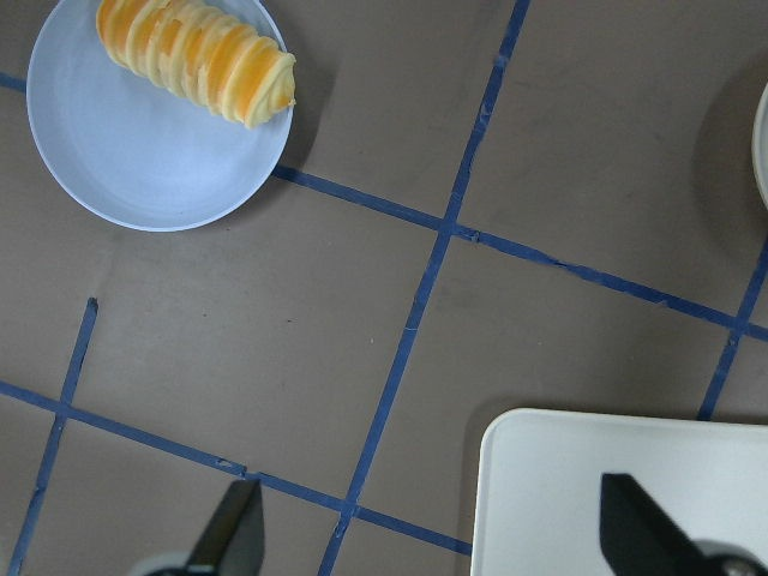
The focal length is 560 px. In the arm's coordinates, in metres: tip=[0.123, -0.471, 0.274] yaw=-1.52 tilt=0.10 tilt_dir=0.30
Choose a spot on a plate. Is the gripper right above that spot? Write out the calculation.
Plate: pixel (156, 165)
Going straight down, the gripper lands at: (414, 362)
Offset right in the picture ≈ -0.194 m
Offset up in the picture ≈ 0.155 m
Picture right, in the arm's axes = (cos(yaw), sin(yaw)) = (cos(-1.52), sin(-1.52)) = (0.051, -0.999)
Picture up, in the arm's axes = (-sin(yaw), cos(yaw)) = (0.999, 0.051)
Move = offset right * picture right + offset up * picture up = -0.194 * (0.051, -0.999) + 0.155 * (0.999, 0.051) = (0.145, 0.202) m
Target = tip + move = (0.123, -0.471) + (0.145, 0.202) = (0.268, -0.269) m
Distance to move = sqrt(0.145^2 + 0.202^2) = 0.249 m
Lined up (within 0.02 m)? 0.249 >= 0.02, so no
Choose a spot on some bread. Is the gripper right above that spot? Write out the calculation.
Bread: pixel (193, 48)
Going straight down, the gripper lands at: (414, 362)
Offset right in the picture ≈ -0.143 m
Offset up in the picture ≈ 0.220 m
Picture right, in the arm's axes = (cos(yaw), sin(yaw)) = (cos(-1.52), sin(-1.52)) = (0.051, -0.999)
Picture up, in the arm's axes = (-sin(yaw), cos(yaw)) = (0.999, 0.051)
Move = offset right * picture right + offset up * picture up = -0.143 * (0.051, -0.999) + 0.220 * (0.999, 0.051) = (0.212, 0.154) m
Target = tip + move = (0.123, -0.471) + (0.212, 0.154) = (0.335, -0.317) m
Distance to move = sqrt(0.212^2 + 0.154^2) = 0.262 m
Lined up (within 0.02 m)? 0.262 >= 0.02, so no
